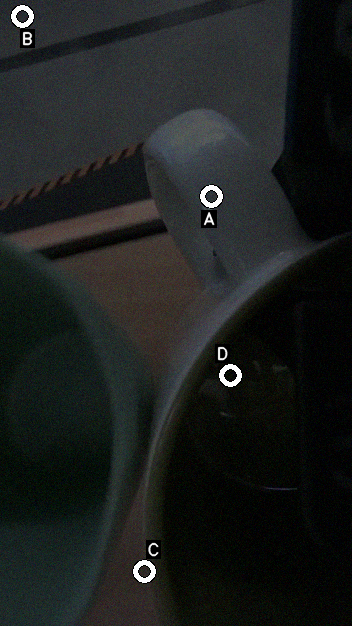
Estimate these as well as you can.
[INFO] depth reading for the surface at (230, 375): 13.7 centimetres
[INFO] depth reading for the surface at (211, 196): 7.0 centimetres
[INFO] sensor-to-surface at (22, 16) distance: 132.8 centimetres
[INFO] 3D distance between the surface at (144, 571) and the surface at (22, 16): 190.5 centimetres
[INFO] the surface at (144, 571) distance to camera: 13.5 centimetres
